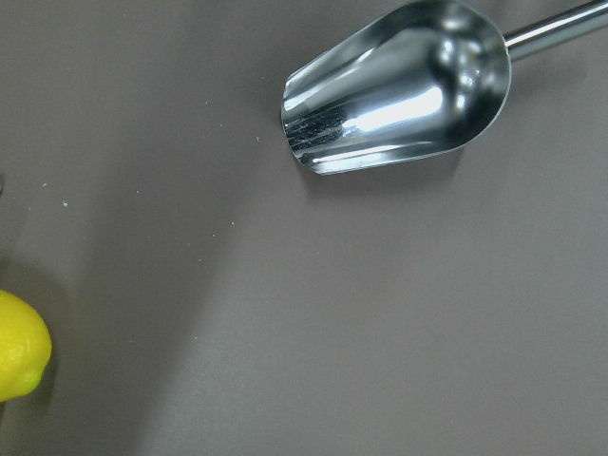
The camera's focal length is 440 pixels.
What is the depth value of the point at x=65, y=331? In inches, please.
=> About 12.3in from the camera.
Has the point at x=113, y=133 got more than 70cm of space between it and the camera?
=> no
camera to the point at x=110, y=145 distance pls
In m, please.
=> The depth is 0.309m.
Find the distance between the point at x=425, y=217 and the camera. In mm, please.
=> I'd estimate 317mm.
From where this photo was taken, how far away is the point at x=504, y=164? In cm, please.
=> I'd estimate 31.8cm.
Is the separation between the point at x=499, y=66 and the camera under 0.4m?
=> yes
